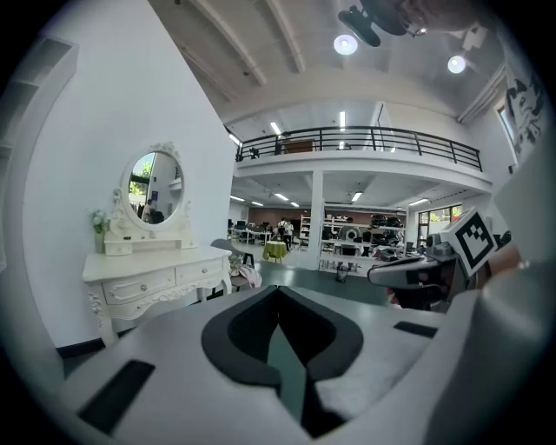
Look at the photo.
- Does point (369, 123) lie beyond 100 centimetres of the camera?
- Yes.
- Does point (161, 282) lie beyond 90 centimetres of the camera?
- No.
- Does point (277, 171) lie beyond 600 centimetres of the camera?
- No.
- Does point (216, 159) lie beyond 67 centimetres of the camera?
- Yes.
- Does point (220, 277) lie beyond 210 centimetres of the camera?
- No.
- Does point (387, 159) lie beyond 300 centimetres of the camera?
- No.
